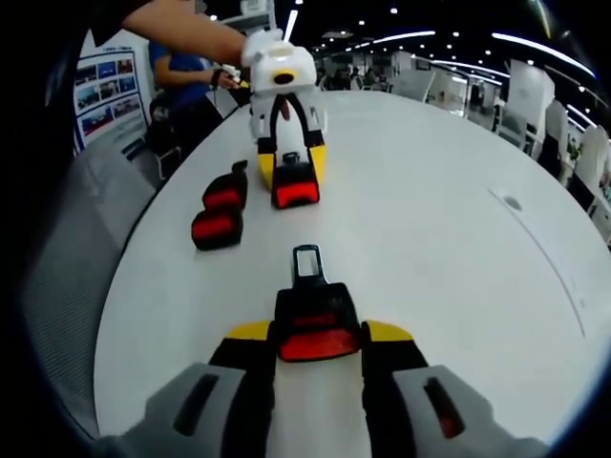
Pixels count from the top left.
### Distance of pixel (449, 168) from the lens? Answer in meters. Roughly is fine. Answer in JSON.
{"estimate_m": 0.28}

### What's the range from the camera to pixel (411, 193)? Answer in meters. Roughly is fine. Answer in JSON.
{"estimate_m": 0.23}

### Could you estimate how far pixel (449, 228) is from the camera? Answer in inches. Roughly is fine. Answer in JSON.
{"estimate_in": 7}

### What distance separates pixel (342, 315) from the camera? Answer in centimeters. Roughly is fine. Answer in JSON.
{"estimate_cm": 11}

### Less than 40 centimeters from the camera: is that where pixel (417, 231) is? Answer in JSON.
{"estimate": true}

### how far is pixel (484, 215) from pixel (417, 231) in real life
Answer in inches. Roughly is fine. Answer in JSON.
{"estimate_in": 5}

